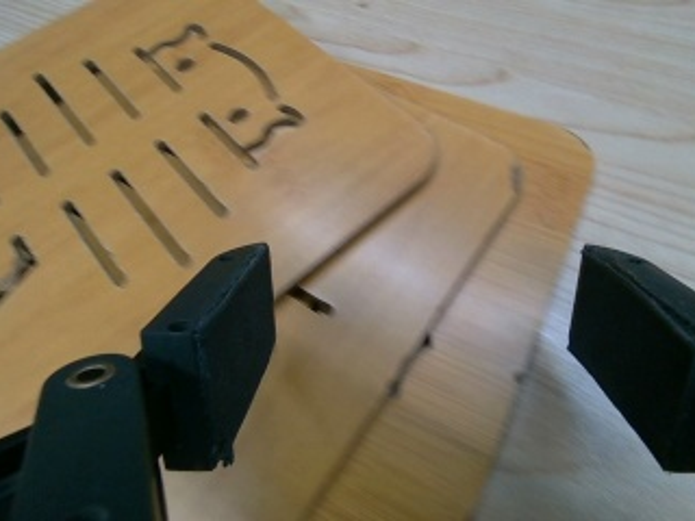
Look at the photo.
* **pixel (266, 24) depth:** 6.5 in.
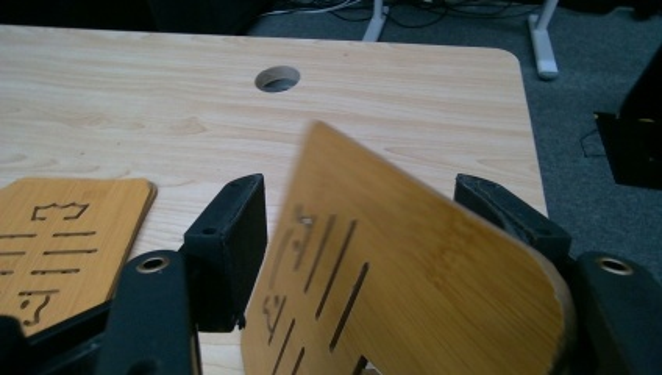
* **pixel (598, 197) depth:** 40.4 in.
